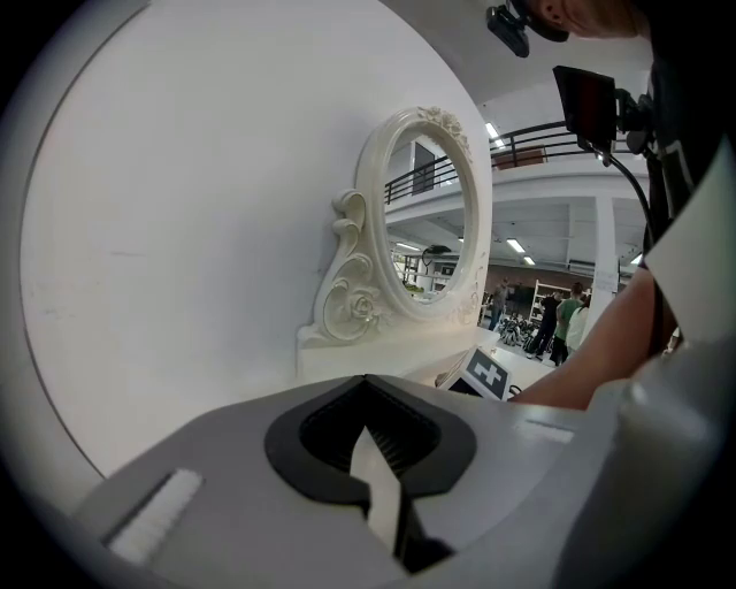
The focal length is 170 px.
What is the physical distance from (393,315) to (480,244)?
0.488 metres

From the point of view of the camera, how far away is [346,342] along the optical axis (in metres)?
0.369

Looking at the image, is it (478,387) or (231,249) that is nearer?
(478,387)

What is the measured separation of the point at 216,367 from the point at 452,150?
93.0cm

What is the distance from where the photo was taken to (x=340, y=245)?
352 mm

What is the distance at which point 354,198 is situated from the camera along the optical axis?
0.316 m

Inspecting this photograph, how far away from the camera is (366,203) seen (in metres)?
0.328

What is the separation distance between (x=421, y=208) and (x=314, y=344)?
12.603ft

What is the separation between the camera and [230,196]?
0.242 m

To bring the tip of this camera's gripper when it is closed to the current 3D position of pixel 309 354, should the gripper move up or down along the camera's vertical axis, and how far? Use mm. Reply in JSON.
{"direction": "down", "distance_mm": 74}

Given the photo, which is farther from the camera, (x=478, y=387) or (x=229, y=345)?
(x=229, y=345)

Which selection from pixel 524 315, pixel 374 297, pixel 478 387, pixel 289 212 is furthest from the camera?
pixel 524 315

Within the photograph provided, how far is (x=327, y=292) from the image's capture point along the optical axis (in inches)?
12.90

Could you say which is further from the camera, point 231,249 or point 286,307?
point 286,307

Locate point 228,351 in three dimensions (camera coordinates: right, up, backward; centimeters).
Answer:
(-26.5, -11.9, -28.2)

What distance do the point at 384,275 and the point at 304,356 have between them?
0.239 metres

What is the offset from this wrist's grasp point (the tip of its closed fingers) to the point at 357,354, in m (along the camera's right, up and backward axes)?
(-0.021, -0.085, -0.253)

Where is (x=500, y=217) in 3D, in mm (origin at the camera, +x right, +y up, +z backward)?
(2854, 1521, -2900)

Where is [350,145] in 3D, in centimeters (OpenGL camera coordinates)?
(-3.0, 33.3, -32.9)

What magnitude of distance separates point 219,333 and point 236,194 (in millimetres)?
257

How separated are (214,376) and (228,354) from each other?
0.203 feet

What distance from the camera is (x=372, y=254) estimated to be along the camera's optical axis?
14.21 inches

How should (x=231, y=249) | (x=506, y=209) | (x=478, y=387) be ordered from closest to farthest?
1. (x=478, y=387)
2. (x=231, y=249)
3. (x=506, y=209)

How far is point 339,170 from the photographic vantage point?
0.333 metres

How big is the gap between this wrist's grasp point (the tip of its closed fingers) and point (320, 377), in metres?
0.192

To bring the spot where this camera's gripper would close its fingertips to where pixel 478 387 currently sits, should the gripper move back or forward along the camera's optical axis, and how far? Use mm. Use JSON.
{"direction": "forward", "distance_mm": 34}

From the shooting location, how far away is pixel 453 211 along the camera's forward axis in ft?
9.436
